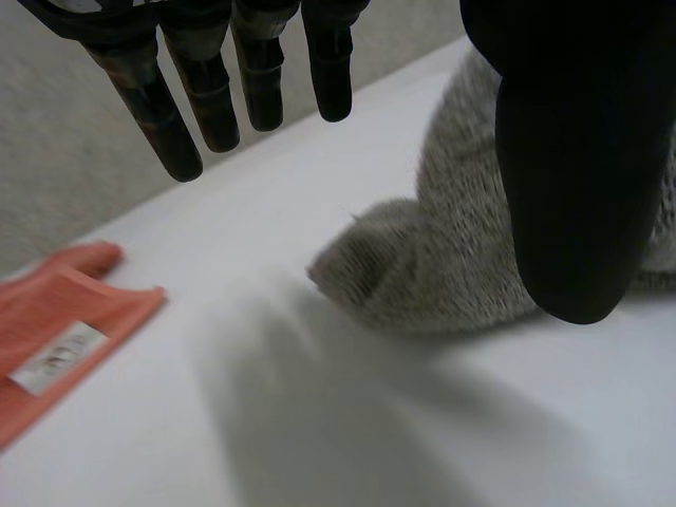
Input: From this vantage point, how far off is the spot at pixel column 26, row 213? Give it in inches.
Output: 22.4 inches
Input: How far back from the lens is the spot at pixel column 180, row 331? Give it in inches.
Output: 10.2 inches
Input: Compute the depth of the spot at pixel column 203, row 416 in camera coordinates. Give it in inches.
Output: 7.4 inches
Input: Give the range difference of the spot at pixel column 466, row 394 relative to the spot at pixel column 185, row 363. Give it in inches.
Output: -3.1 inches
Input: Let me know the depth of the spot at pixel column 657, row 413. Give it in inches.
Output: 4.7 inches
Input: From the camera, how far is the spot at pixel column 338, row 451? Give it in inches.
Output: 5.8 inches
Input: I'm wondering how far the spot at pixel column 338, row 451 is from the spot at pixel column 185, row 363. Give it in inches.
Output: 4.6 inches
